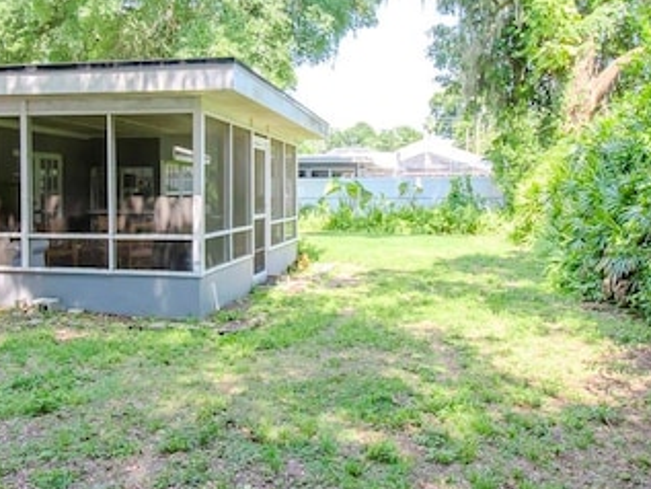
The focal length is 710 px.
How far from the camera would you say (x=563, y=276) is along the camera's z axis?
10.4m

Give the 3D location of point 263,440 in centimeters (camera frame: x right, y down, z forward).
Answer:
(-37, 113, 420)

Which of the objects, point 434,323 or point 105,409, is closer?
point 105,409

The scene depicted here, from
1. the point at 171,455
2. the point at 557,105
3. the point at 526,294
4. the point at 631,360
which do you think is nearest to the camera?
the point at 171,455

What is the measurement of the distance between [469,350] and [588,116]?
11.5 metres

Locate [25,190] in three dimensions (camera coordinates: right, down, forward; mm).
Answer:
(-3440, -626, 7846)

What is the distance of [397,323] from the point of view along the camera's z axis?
7775mm

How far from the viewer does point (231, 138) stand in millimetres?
9086

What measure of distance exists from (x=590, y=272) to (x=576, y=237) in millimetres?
1001

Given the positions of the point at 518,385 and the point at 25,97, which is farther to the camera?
the point at 25,97

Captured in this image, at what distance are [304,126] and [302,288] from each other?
2.75 meters

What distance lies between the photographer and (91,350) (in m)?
6.14

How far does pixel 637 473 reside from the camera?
4.10 m

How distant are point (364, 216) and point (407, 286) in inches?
480

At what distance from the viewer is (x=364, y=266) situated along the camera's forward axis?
42.8 feet

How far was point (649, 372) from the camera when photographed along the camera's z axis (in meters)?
6.22

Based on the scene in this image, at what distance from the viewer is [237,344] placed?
21.8 feet

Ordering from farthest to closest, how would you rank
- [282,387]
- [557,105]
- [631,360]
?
[557,105], [631,360], [282,387]

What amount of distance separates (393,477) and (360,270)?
8721 millimetres

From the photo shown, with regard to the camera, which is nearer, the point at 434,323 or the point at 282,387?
the point at 282,387

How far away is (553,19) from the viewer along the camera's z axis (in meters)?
17.1

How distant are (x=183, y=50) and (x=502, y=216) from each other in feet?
33.2

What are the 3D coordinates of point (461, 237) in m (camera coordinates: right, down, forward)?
(3.61, -0.24, 19.58)
